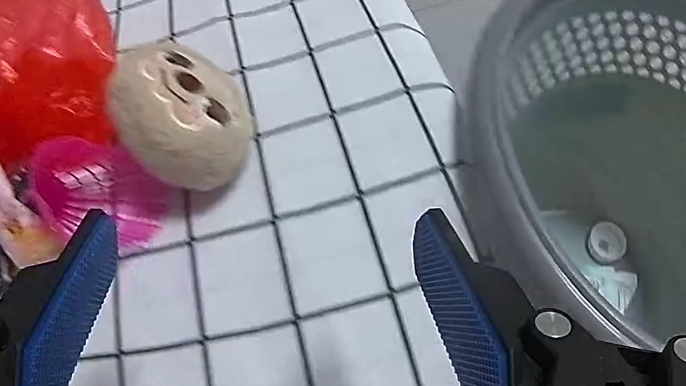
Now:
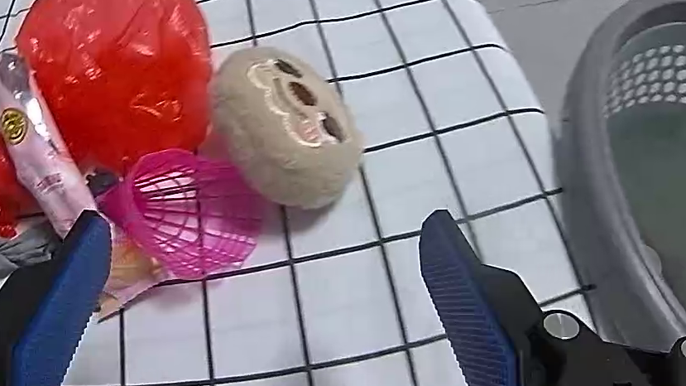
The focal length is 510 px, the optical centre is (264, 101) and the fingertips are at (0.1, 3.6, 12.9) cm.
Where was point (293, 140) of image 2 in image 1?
[174, 124]
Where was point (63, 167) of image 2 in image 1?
out of view
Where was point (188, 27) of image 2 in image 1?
[92, 29]
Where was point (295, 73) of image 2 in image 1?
[185, 64]
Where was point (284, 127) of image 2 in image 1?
[166, 113]
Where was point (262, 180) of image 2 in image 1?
[150, 163]
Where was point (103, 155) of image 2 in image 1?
[24, 150]
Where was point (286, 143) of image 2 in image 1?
[167, 127]
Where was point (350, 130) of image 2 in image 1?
[237, 113]
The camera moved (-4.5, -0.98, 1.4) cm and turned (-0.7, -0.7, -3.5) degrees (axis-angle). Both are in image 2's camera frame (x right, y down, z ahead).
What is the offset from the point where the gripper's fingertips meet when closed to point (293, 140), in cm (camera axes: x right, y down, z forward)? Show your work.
Same point in image 1: (174, 124)
Lens distortion: small
Without the rotation = (174, 124) rotated by (0.7, 0.7, 3.5) degrees = (179, 112)
Disparity in x = 179 - 293 = -114 px
Pixels from centre = 179 - 264 = -85 px
Depth = (focal length · move right - pixels from centre · move ahead) / disparity = (510 · (-4.5) - (-85) · 1.4) / (-114) = (-2295 - (-119)) / (-114) = -2176 / (-114) = 19.1 cm
Right of the camera = (x - centre x) · depth / focal length = (293 - 264) · 19.1 / 510 = 1.1 cm
Down from the camera = (y - centre y) · depth / focal length = (140 - 101) · 19.1 / 510 = 1.5 cm
From the fingertips = (right, down, depth) - fingertips = (1.1, 1.5, 19.1) - (0.1, 3.6, 12.9) = (1.0, -2.1, 6.2) cm
Between the fingers? no
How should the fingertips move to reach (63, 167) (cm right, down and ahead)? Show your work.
Same point in image 1: out of view, so can't triangulate
Depth ≈ 19.5 cm
Right of the camera ≈ -8.2 cm
Down from the camera ≈ 2.7 cm
From the fingertips = (right, down, depth) - fingertips = (-8.2, 2.7, 19.5) - (0.1, 3.6, 12.9) = (-8.3, -0.9, 6.6) cm
Between the fingers? no
